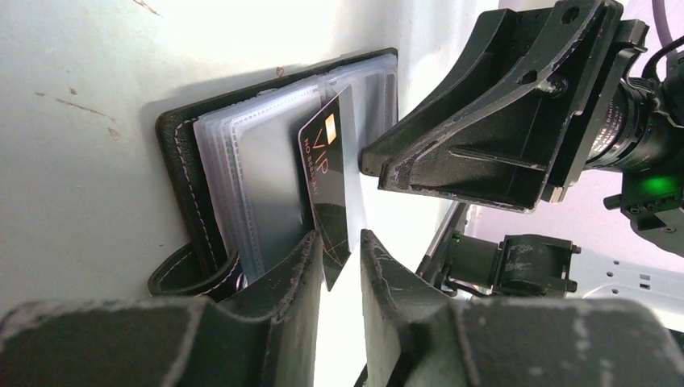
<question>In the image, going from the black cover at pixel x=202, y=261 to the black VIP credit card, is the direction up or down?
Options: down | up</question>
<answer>up</answer>
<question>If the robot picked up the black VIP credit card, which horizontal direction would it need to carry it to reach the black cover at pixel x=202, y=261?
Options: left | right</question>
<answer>left</answer>
